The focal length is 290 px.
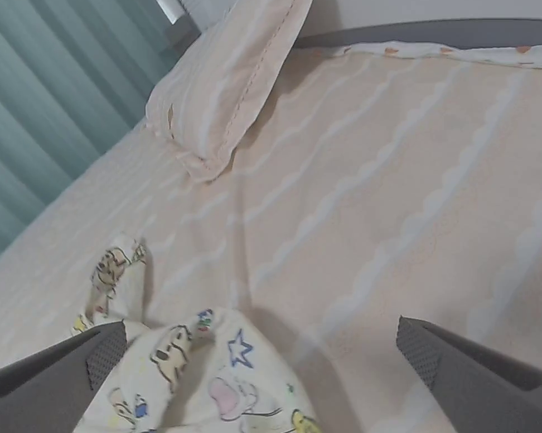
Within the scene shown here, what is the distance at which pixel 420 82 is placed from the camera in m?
0.31

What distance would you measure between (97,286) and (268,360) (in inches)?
9.36

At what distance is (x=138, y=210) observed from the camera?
0.45m

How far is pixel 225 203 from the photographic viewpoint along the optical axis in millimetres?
346

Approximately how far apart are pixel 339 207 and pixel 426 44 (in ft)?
0.99

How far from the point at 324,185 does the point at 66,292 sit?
0.43m

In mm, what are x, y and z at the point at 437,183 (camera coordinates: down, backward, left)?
(-24, -216, -135)

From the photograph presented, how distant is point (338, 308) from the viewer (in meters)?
0.20

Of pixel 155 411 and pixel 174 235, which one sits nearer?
pixel 155 411

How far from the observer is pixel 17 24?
2.791ft

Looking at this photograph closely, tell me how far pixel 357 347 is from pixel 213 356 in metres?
0.10

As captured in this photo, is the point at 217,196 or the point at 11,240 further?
the point at 11,240

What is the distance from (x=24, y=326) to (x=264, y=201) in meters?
0.49

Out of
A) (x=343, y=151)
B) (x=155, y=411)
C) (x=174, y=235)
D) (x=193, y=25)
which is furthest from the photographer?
(x=193, y=25)

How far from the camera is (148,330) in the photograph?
0.23 meters

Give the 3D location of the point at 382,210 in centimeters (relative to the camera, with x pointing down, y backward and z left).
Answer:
(-0.4, -22.8, -9.1)

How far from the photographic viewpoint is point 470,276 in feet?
0.53

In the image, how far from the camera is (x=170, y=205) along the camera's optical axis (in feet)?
1.33

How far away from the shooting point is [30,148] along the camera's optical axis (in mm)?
1109

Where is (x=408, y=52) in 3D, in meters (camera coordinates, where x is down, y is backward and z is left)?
(-0.237, -0.362, -0.207)

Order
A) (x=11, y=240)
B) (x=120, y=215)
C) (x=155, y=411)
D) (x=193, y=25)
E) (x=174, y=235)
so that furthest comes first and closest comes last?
(x=11, y=240) → (x=193, y=25) → (x=120, y=215) → (x=174, y=235) → (x=155, y=411)

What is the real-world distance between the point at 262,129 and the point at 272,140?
0.146 feet
